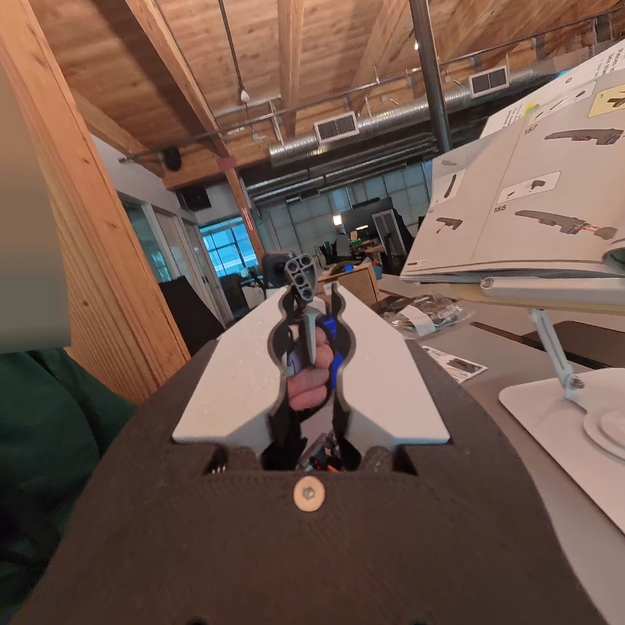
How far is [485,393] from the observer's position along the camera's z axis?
37.7 cm

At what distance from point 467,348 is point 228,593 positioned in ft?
1.853

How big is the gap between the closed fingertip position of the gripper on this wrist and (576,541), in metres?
0.281

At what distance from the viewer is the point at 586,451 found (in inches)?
10.11

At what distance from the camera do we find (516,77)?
4468 millimetres

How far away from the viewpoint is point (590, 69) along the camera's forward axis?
0.977 ft

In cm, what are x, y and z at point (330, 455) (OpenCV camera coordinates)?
(2.1, 16.8, 30.8)

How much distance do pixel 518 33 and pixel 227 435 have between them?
697.4cm

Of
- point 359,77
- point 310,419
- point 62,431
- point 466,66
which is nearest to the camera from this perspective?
point 62,431

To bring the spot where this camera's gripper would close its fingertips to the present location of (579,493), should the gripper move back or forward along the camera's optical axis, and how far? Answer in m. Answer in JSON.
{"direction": "forward", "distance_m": 0.076}

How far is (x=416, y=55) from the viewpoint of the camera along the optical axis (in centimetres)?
422.4

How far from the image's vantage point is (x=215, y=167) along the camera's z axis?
482.1cm

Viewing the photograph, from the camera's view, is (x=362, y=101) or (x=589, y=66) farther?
(x=362, y=101)

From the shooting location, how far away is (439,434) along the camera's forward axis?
6.4 cm

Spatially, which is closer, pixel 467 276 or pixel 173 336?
pixel 467 276

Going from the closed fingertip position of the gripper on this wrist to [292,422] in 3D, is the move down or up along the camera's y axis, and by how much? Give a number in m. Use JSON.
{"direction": "down", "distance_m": 0.130}

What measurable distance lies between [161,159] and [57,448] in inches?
227.76

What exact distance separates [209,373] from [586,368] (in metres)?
0.505

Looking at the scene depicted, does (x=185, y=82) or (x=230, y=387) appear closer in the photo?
(x=230, y=387)

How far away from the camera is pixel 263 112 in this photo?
4.363 metres

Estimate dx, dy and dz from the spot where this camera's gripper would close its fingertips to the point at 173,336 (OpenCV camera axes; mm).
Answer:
(-378, 81, 563)

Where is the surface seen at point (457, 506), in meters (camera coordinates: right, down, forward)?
(0.027, 0.036, 0.048)

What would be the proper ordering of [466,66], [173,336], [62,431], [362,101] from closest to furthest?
[62,431] < [173,336] < [362,101] < [466,66]

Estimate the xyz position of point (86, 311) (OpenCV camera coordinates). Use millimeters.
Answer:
(-489, -2, 567)

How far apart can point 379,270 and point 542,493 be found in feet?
4.259

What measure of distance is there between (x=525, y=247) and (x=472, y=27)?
5287 mm

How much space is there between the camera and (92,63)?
2.661 metres
